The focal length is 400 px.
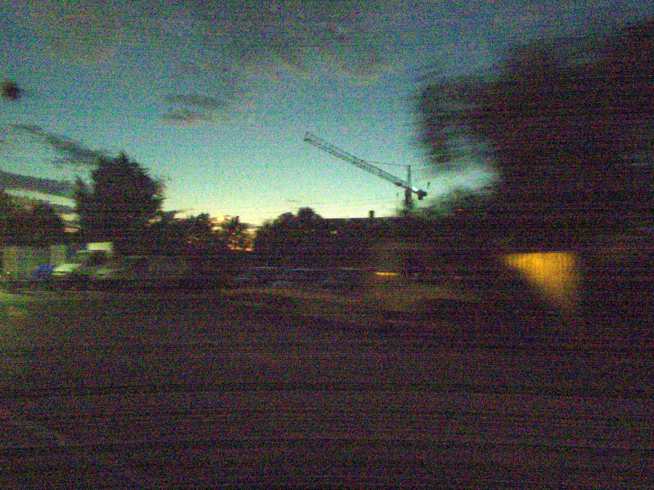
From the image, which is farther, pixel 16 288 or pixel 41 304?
pixel 16 288

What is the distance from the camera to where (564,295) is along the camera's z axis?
1108 centimetres

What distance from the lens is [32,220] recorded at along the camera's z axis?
35.2 meters

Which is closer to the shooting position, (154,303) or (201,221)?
(154,303)

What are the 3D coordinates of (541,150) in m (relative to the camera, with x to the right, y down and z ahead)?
(3.63, -1.54, 6.97)

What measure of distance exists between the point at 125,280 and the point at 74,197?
42.5ft

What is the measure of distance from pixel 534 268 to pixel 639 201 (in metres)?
2.98

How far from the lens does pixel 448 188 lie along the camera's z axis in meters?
14.0

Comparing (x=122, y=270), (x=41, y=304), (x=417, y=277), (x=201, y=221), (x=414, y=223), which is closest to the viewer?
(x=417, y=277)

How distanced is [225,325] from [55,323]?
4.21 meters

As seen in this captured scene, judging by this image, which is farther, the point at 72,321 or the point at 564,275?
the point at 564,275

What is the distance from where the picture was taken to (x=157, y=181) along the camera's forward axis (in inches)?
1138

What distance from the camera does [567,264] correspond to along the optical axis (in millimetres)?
11074

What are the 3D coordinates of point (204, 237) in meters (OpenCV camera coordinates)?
(-15.44, -0.93, 49.96)

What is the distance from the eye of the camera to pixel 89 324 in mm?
9810

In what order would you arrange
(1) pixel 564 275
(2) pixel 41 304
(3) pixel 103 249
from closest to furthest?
(1) pixel 564 275 < (2) pixel 41 304 < (3) pixel 103 249

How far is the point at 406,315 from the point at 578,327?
17.0ft

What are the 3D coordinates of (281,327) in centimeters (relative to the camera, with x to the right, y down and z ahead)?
(-115, 200, 1004)

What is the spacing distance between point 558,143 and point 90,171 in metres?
29.3

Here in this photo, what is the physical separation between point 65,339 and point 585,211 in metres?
11.1

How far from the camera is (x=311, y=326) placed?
10257 mm

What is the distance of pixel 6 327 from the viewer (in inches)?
352

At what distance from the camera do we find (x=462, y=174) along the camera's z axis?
33.7 feet
